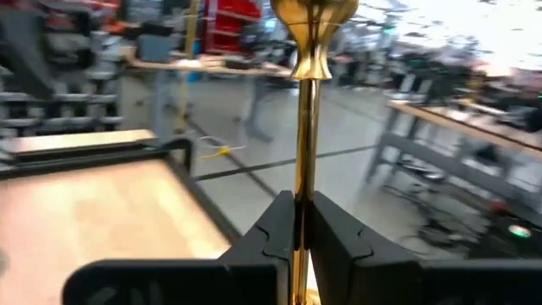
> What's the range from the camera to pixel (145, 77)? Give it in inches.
167.7 in.
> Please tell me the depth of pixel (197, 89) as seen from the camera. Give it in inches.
175.2 in.
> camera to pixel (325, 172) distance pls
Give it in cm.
273.9 cm.
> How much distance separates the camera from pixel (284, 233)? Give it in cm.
7.0 cm.
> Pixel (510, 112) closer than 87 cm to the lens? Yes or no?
No.
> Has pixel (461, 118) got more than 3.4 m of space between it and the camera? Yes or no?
No.
